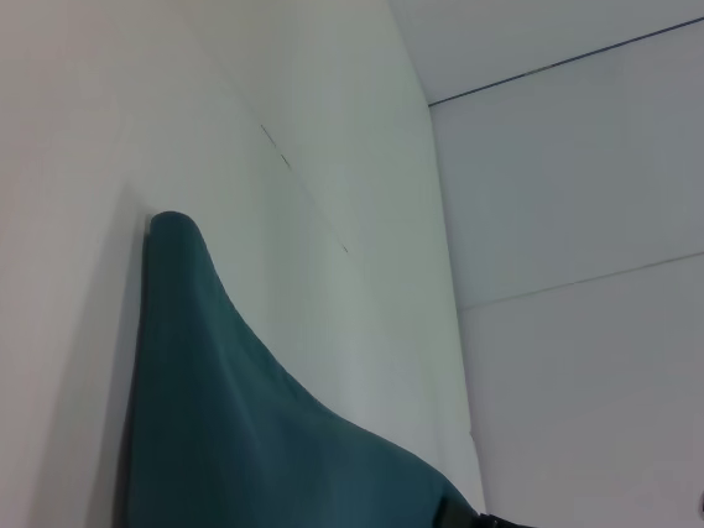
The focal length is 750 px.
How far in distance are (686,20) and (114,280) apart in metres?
1.09

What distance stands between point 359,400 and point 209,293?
0.25 m

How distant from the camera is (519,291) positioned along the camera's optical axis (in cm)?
105.5

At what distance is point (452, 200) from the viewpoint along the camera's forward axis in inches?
45.84

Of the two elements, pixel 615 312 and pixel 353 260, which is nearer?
pixel 353 260

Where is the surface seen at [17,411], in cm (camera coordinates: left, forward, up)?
(9.8, 22.0, -4.3)

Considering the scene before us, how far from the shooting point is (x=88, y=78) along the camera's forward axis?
0.979ft

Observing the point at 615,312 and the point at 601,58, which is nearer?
the point at 615,312

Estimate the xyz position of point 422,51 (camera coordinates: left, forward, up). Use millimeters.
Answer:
(-107, 1160, 325)

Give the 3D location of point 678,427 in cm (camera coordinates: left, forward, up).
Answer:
(-38.0, 89.9, -19.1)

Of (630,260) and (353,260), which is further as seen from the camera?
(630,260)

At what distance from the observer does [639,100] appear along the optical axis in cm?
111.7

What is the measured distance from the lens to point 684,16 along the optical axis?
44.41 inches

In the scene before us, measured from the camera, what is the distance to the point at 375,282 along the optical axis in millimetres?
663

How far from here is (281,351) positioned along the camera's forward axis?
1.376 ft

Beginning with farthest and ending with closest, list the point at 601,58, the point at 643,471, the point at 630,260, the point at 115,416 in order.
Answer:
the point at 601,58 > the point at 630,260 > the point at 643,471 > the point at 115,416

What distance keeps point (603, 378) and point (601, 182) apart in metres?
0.29

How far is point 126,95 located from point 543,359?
78.2 centimetres

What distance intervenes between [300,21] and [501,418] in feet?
1.92

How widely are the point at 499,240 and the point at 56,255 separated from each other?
90.6 cm

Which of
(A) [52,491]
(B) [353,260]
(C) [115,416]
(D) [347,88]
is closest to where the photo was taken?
(A) [52,491]

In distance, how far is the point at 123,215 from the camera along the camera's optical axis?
0.978 feet

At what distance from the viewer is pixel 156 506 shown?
0.816ft
